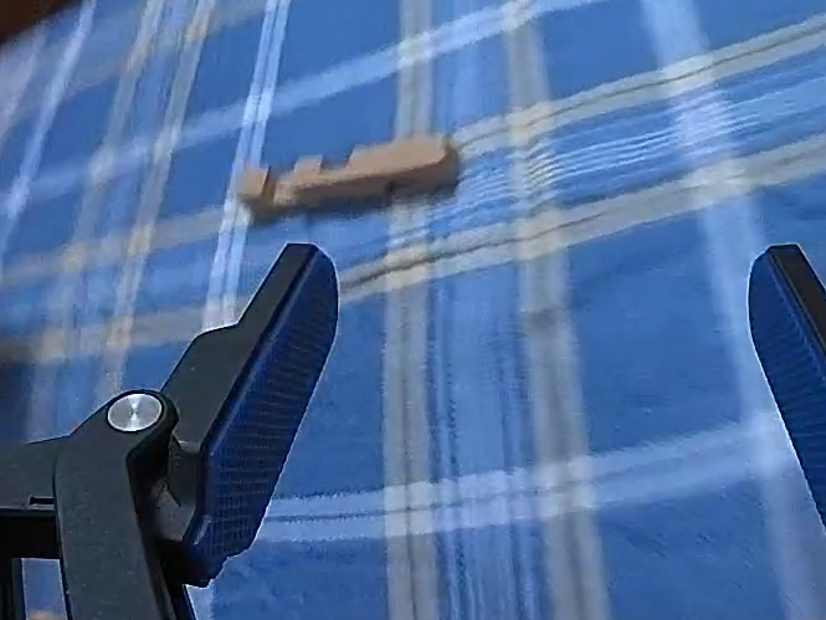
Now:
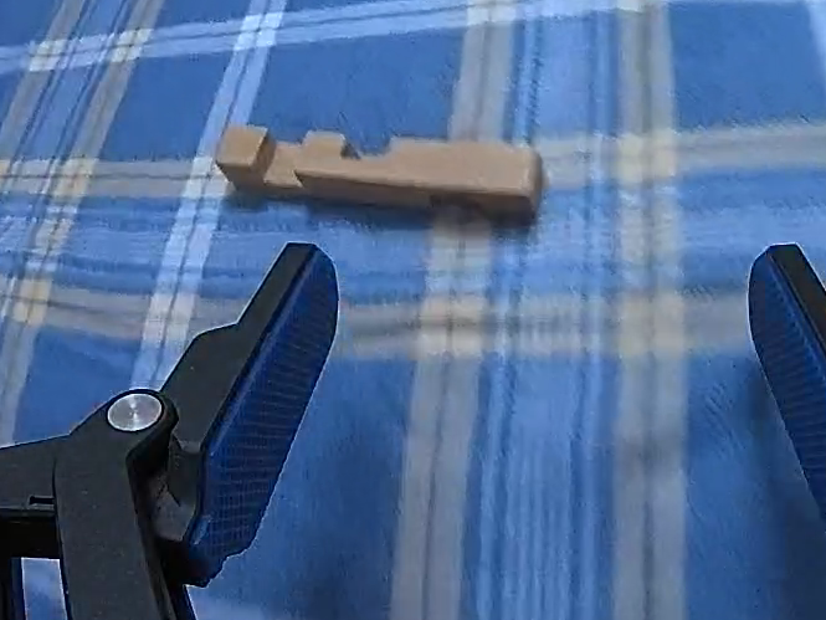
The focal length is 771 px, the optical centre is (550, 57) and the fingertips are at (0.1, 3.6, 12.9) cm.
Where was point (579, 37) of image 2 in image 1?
[477, 56]
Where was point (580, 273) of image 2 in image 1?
[489, 211]
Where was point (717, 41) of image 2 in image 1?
[575, 33]
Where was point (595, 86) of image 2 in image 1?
[491, 85]
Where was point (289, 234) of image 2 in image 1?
[290, 238]
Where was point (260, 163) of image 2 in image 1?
[267, 192]
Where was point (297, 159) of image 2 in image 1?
[290, 181]
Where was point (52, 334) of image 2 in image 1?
[137, 350]
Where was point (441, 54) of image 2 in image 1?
[385, 91]
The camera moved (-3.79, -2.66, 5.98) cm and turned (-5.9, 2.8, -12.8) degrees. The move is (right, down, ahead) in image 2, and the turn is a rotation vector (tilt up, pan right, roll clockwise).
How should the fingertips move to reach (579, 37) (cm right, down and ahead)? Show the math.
In image 1: (477, 56)
Lens distortion: small
Corrected for the turn = (477, 56) rotated by (5.9, -2.8, 12.8) degrees = (449, -44)
Disparity in x = 449 - 579 = -130 px
Pixels from centre = 449 - 550 = -101 px
Depth = (focal length * move right - pixels from centre * move ahead) / disparity = (771 * (-3.79) - (-101) * 5.98) / (-130) = (-2922.09 - (-603.98)) / (-130) = -2318.11 / (-130) = 17.8 cm
Right of the camera = (x - centre x) * depth / focal length = (579 - 550) * 17.8 / 771 = 0.7 cm
Down from the camera = (y - centre y) * depth / focal length = (37 - 57) * 17.8 / 771 = -0.5 cm
From the fingertips = (right, down, depth) - fingertips = (0.7, -0.5, 17.8) - (0.1, 3.6, 12.9) = (0.6, -4.1, 4.9) cm
If I closed now, would that point be between the fingertips? no
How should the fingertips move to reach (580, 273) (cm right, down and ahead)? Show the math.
In image 1: (489, 211)
Lens distortion: small
Corrected for the turn = (489, 211) rotated by (5.9, -2.8, 12.8) degrees = (429, 110)
Disparity in y = 110 - 273 = -163 px
Pixels from centre = 110 - 57 = 53 px
Depth = (focal length * move down - pixels from centre * move ahead) / disparity = (771 * (-2.66) - 53 * 5.98) / (-163) = (-2050.86 - 316.94) / (-163) = -2367.8 / (-163) = 14.5 cm
Right of the camera = (x - centre x) * depth / focal length = (580 - 550) * 14.5 / 771 = 0.6 cm
Down from the camera = (y - centre y) * depth / focal length = (273 - 57) * 14.5 / 771 = 4.1 cm
From the fingertips = (right, down, depth) - fingertips = (0.6, 4.1, 14.5) - (0.1, 3.6, 12.9) = (0.5, 0.5, 1.6) cm
If I closed now, would that point be between the fingertips? maybe
